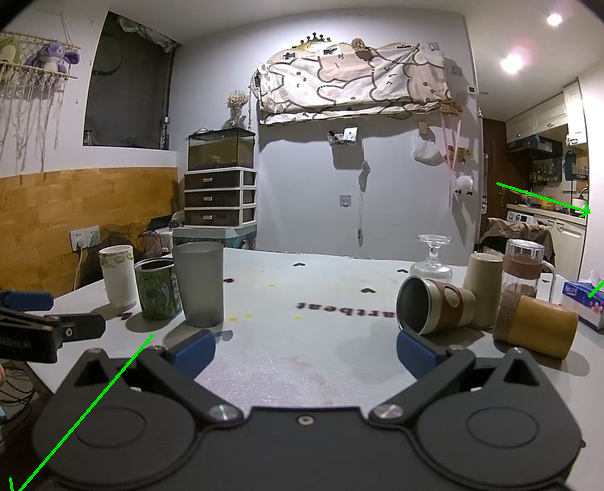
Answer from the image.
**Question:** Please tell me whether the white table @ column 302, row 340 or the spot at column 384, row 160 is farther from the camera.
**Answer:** spot at column 384, row 160

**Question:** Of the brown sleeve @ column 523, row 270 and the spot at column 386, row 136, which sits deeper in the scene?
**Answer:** spot at column 386, row 136

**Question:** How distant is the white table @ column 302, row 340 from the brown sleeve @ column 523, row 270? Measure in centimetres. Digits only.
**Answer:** 36.1

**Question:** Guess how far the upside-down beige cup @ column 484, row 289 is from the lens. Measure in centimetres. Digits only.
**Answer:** 34.7

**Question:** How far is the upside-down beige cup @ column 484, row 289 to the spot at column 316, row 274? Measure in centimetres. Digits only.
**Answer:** 36.8

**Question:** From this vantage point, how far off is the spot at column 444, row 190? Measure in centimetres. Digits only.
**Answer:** 119.0

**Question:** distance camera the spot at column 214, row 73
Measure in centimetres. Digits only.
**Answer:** 141.1

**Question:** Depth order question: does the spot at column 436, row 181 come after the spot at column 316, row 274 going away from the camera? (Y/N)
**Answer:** Y

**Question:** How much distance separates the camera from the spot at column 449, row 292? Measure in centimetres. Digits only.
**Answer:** 33.2

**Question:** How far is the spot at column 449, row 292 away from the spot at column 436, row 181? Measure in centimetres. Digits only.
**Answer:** 103.3

